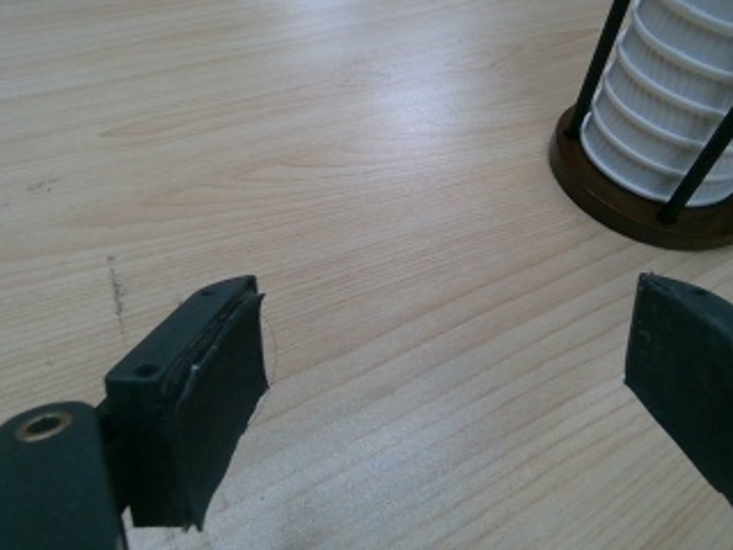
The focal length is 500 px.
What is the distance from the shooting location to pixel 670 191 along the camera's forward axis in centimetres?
21.1

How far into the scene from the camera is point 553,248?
8.41 inches

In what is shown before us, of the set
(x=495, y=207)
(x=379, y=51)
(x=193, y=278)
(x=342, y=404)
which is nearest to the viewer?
(x=342, y=404)

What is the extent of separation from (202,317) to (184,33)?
288 mm

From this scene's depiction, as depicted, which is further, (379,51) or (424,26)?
(424,26)

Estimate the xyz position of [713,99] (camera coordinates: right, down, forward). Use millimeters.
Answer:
(130, -66, 178)

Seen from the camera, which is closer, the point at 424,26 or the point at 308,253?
the point at 308,253

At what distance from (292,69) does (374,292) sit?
163 mm

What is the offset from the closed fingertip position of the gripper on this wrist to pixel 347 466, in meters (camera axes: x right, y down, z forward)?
(-0.022, 0.052, 0.042)

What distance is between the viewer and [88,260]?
0.656 ft

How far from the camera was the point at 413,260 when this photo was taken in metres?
0.206

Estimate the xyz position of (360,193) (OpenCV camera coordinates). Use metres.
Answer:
(-0.002, -0.037, 0.229)

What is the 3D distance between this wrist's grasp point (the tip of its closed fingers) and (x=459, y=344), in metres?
0.075

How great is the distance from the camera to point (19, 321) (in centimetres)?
18.2

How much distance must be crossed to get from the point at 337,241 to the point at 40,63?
0.684 feet

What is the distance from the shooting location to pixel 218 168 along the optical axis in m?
0.235

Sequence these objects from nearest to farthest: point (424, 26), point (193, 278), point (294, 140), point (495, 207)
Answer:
1. point (193, 278)
2. point (495, 207)
3. point (294, 140)
4. point (424, 26)

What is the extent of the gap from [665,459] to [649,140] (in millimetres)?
128

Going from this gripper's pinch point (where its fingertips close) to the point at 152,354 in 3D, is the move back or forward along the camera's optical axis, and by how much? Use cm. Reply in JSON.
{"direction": "back", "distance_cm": 4.1}

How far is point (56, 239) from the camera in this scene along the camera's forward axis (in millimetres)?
206

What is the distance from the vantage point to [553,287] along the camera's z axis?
20.0cm

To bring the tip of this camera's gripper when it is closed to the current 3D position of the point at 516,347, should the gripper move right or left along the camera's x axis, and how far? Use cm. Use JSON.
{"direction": "right", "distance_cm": 4.0}

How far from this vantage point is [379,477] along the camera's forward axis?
0.153 metres

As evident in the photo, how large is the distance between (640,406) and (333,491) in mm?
110

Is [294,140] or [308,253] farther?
[294,140]

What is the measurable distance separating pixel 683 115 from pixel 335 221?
14.7 cm

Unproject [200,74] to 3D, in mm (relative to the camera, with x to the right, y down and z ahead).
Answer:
(-92, -112, 282)
